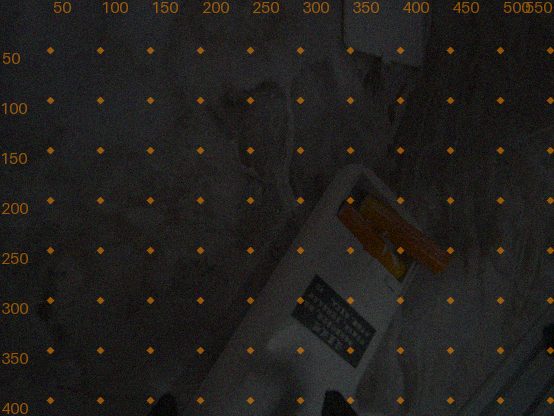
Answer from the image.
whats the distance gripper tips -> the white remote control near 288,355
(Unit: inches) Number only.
0.9

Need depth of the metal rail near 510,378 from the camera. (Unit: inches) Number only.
7.3

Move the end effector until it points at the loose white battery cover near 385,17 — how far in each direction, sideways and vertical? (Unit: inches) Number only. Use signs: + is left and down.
[-2.7, -4.7]

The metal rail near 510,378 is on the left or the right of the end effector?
right

